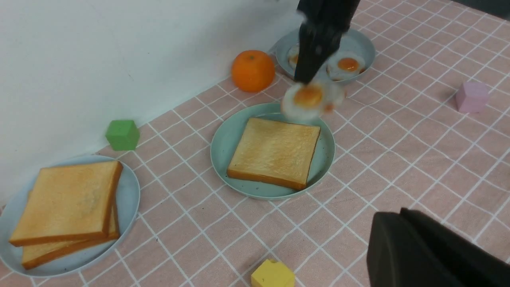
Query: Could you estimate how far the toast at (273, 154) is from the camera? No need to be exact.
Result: 53 cm
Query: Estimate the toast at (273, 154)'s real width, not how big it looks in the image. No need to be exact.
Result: 12 cm
